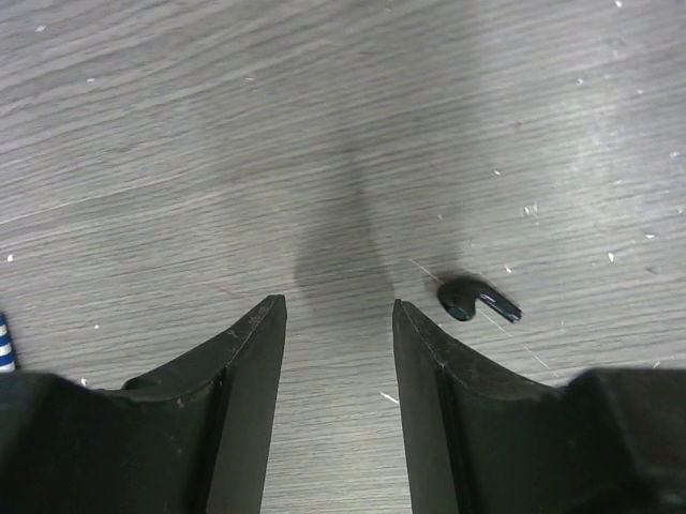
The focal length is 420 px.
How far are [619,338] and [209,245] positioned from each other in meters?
0.16

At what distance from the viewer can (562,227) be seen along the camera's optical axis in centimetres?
14.3

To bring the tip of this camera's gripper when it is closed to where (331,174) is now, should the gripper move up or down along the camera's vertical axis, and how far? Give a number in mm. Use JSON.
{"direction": "up", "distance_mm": 46}

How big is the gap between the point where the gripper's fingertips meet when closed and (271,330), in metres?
0.04

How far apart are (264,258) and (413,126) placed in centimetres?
7.3

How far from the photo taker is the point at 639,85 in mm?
125

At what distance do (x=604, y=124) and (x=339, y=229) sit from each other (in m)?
0.09

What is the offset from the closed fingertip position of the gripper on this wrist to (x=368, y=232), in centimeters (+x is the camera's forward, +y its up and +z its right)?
(0.3, 2.6, 1.1)

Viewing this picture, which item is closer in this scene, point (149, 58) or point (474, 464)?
point (474, 464)

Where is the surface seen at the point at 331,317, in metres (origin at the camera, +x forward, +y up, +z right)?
(0.167, -0.023, -0.005)

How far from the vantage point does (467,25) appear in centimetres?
12.5

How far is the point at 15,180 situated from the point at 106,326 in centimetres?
6.8

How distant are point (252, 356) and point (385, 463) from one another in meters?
0.13

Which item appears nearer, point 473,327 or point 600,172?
point 600,172

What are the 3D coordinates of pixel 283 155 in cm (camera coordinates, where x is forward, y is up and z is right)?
(14.6, 3.6, -2.1)

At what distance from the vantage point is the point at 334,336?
0.557 ft

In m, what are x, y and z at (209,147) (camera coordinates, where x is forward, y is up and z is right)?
(0.149, 0.040, -0.048)

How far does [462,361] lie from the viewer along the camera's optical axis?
0.293ft

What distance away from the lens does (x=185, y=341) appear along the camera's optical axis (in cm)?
18.1

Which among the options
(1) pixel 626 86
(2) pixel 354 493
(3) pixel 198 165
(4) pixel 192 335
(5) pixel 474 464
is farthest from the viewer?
(2) pixel 354 493

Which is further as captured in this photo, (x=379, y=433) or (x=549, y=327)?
(x=379, y=433)

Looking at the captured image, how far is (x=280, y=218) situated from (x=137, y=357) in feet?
0.32

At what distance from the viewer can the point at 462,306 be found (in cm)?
15.1

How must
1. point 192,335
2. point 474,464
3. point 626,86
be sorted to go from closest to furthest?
point 474,464, point 626,86, point 192,335

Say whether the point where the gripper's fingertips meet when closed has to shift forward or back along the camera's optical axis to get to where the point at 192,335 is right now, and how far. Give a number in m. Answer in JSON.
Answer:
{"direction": "forward", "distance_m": 0.030}

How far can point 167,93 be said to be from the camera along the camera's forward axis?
5.66 inches

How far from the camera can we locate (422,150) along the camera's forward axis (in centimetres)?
14.0
